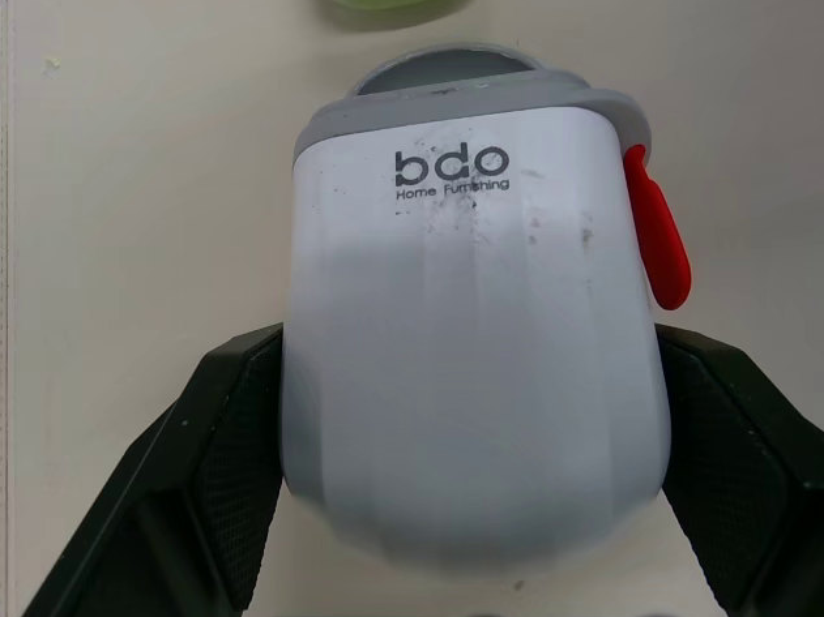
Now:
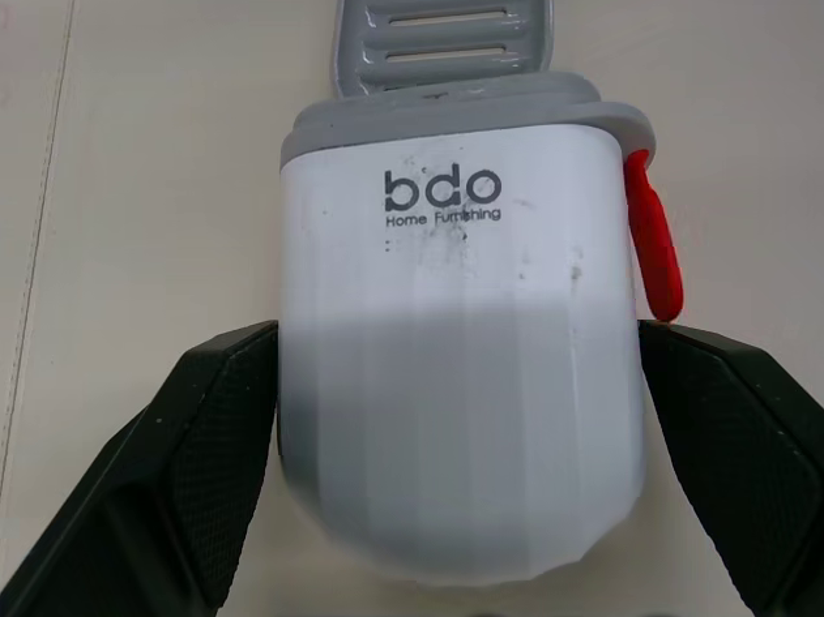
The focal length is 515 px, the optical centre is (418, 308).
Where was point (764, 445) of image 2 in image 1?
on the gripper
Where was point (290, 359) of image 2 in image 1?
moved
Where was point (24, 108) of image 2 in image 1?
out of view
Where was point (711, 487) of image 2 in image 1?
on the gripper
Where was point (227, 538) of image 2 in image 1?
on the gripper
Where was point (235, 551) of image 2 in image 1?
on the gripper
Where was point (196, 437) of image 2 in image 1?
on the gripper
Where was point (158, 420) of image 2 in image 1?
on the gripper
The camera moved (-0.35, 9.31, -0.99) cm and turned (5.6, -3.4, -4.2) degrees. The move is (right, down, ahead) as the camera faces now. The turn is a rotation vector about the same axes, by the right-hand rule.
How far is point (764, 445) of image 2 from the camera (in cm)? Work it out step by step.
Match in image 1: it moves with the camera, so can't triangulate
Estimated depth ≈ 6.3 cm
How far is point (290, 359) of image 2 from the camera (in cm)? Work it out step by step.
Match in image 1: it moved, so can't triangulate
Estimated depth ≈ 8.4 cm
